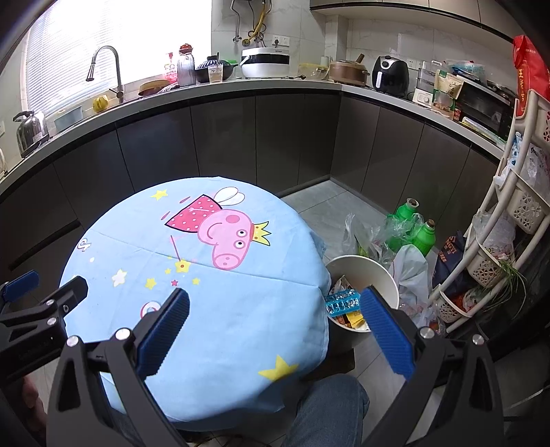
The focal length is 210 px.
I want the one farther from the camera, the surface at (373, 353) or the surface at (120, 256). Probably the surface at (373, 353).
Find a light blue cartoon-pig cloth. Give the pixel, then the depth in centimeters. (241, 327), 26.4 centimetres
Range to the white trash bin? Roughly 47.3 centimetres.
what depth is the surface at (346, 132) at Estimated at 134.6 centimetres.
